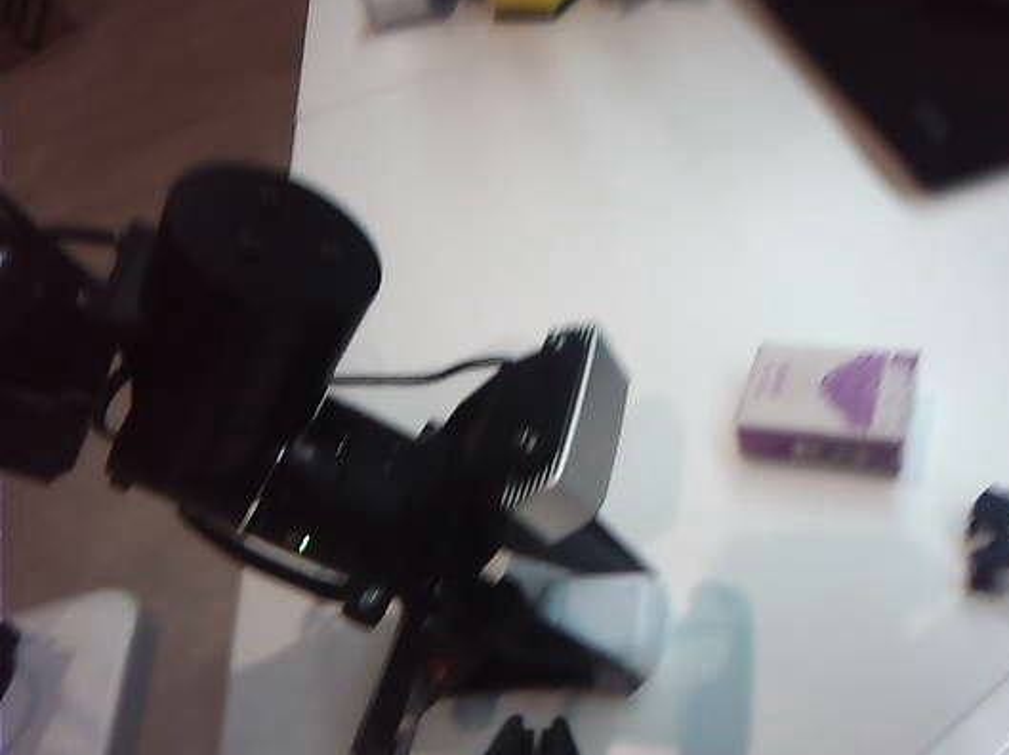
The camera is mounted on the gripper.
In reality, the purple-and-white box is 7.4 centimetres wide.
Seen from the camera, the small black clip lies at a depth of 34.5 centimetres.
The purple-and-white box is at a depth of 39.0 centimetres.
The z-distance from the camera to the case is 35.2 centimetres.
